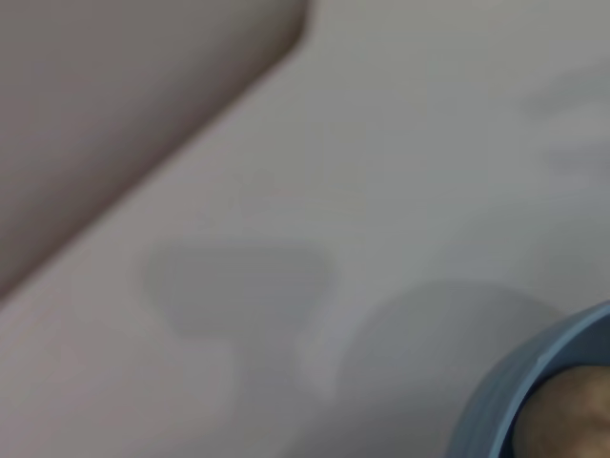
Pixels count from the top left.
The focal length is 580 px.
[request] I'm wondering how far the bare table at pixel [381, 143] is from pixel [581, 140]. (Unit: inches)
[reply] Roughly 4.8 inches.
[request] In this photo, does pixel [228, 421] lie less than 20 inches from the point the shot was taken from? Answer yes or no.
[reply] Yes.
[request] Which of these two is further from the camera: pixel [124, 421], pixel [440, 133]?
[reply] Pixel [440, 133].
